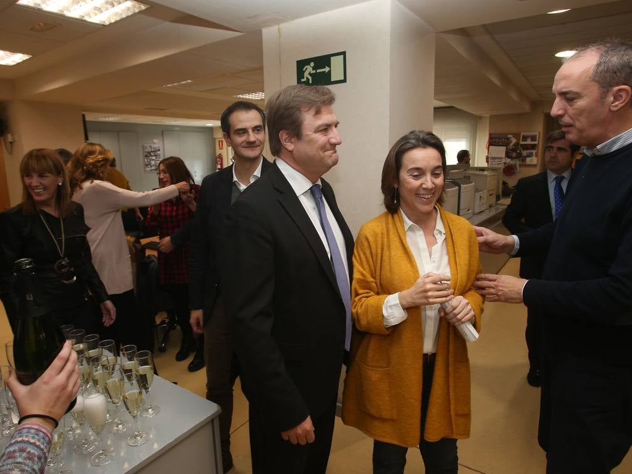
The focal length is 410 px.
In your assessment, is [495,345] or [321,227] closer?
[321,227]

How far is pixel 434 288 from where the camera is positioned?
129 cm

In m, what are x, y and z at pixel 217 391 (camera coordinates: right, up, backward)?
(-0.54, -0.84, -2.18)

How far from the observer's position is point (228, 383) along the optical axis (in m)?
2.18

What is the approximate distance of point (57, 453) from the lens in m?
1.15

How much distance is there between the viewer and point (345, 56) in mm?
2494

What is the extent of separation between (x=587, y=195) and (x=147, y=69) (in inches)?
178

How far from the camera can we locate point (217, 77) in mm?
5550

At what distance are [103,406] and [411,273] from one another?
1.08m

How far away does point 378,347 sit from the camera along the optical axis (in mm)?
1479

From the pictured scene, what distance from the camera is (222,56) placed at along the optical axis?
13.1 feet

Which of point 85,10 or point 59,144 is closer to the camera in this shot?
point 85,10

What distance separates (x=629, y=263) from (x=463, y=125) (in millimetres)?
10921

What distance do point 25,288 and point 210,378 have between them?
126cm

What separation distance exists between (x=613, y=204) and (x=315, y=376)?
1.05 metres

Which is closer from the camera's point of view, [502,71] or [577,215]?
[577,215]

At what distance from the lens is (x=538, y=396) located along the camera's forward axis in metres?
2.87

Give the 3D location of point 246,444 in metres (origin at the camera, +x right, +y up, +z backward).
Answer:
(-0.41, -1.23, -2.40)

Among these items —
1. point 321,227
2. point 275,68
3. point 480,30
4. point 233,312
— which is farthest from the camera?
point 480,30

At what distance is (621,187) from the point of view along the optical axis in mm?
1201

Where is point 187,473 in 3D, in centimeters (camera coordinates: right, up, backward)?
(-42, -77, -132)

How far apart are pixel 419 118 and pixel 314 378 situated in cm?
208

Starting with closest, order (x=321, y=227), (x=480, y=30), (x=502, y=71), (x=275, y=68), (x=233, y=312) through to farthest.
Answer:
(x=233, y=312) → (x=321, y=227) → (x=275, y=68) → (x=480, y=30) → (x=502, y=71)
